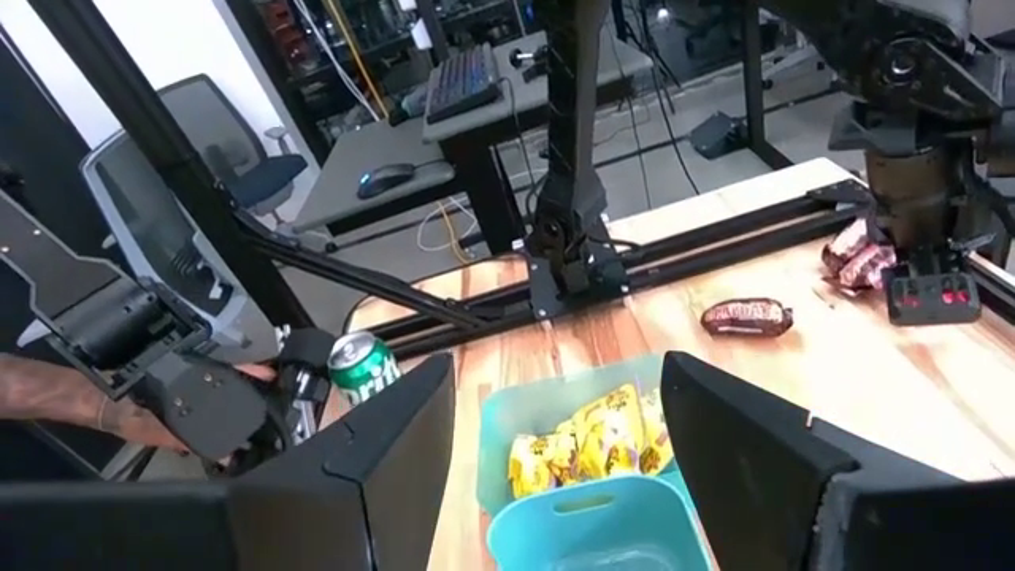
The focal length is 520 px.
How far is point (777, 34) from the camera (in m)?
3.059
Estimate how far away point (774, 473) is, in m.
0.067
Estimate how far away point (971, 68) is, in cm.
32.0
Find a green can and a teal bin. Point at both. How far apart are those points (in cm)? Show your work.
Green can: at (365, 371), depth ≈ 52.2 cm
Teal bin: at (611, 524), depth ≈ 39.3 cm
Difference across the image ≈ 24.5 cm
Depth difference = 52.2 − 39.3 = 12.9 cm
Distance = √(difference across the image² + depth difference²) = √(24.5² + 12.9²) = 27.7 cm
